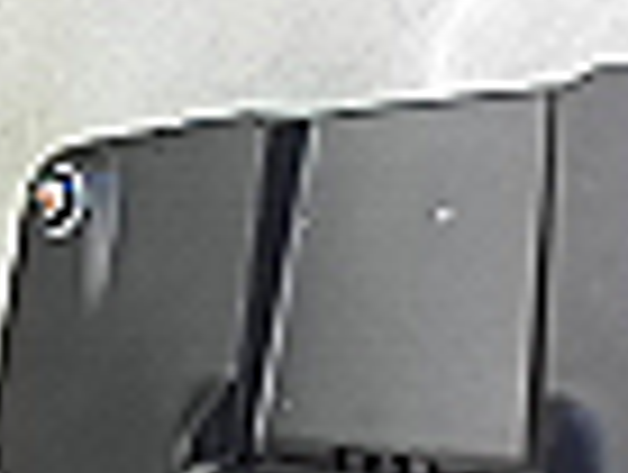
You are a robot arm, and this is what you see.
Q1. checking depth order, the spot at pixel [159, 104] or the spot at pixel [22, 222] nearer the camera? Answer in a sentence.
A1. That would be the spot at pixel [22, 222].

Q2. At what distance from the camera does the spot at pixel [22, 259] appear, in cm? Tell me briefly.
A2. Close to 64.8 centimetres.

Q3. Find the depth of the spot at pixel [150, 186]. Report lengths in cm. Answer in a sentence.
A3. I'd say 60.8 centimetres.

